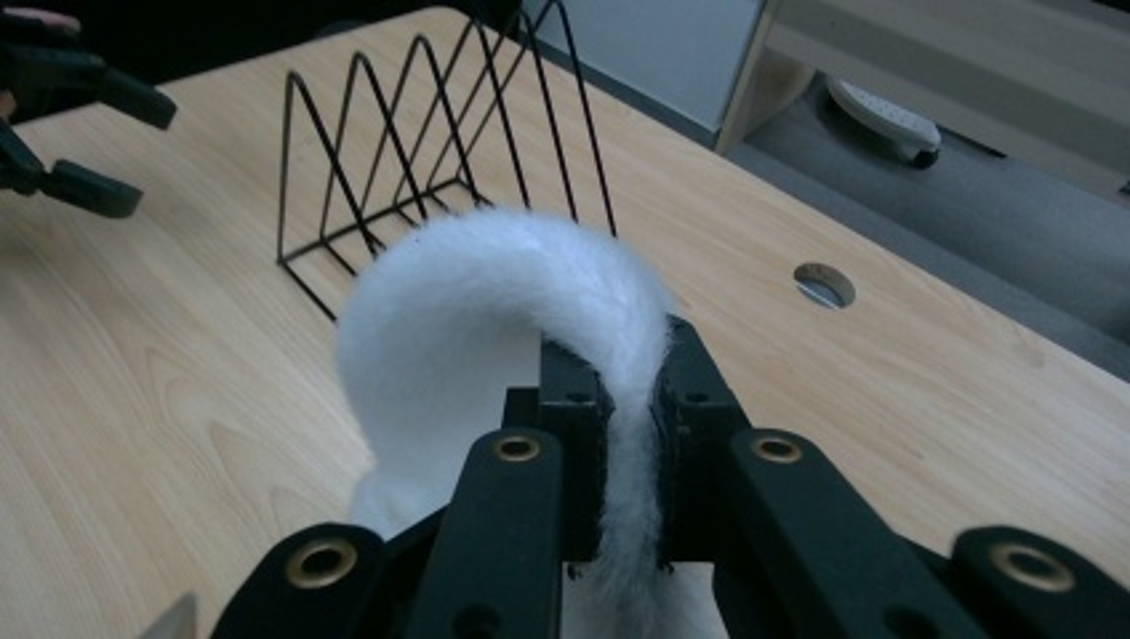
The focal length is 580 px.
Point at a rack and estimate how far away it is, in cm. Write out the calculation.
Pixel: (430, 169)
Endpoints: (280, 204), (590, 113)
Size in the image = √((590 − 280)² + (204 − 113)²) = 323 px
Physical size ≈ 29.7 cm
Distance from the camera = focal length × physical size ÷ size in the image = 580 × 29.7 ÷ 323 = 53.3 cm
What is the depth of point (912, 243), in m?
1.466
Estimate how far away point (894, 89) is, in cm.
125.3
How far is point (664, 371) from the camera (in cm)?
8.9
